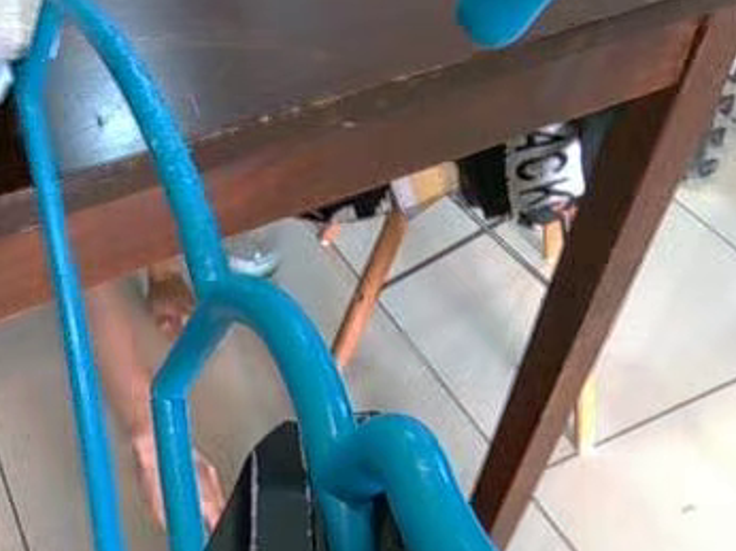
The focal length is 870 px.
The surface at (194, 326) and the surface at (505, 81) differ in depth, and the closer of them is the surface at (194, 326).
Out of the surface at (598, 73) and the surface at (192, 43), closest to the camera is the surface at (192, 43).
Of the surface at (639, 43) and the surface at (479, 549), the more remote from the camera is the surface at (639, 43).
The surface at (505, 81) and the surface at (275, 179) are 0.132 m apart.
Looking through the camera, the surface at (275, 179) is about 0.390 m away.
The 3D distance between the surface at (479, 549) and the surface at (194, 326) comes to 0.069 m.
